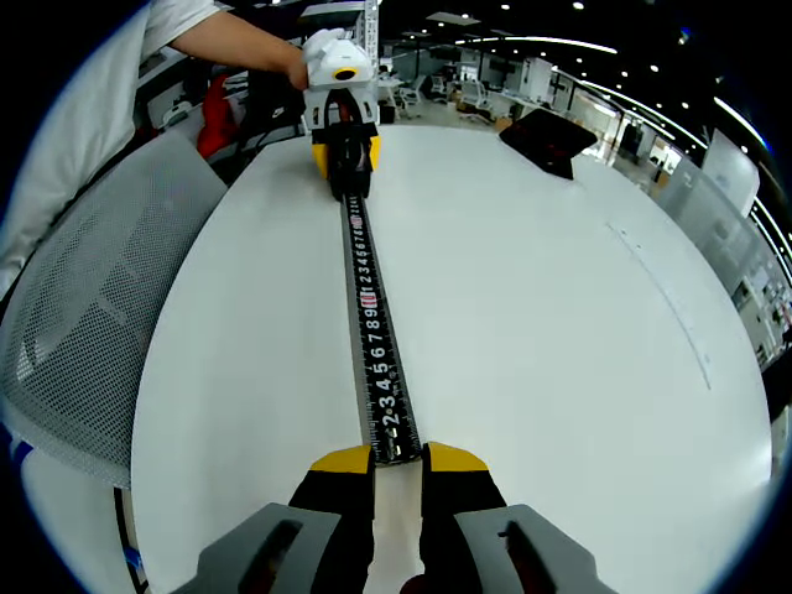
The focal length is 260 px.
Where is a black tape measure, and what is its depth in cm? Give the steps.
Pixel: (375, 353)
Edge pixels: (351, 334), (391, 325)
Size in pixels = sqrt((391 - 351)^2 + (334 - 325)^2) = 41 px
Physical size: about 2.5 cm
Distance = focal length * physical size / size in pixels = 260 * 2.5 / 41 = 15.9 cm
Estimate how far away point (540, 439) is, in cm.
12.7
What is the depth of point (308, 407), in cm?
13.7
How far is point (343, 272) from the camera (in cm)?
20.1
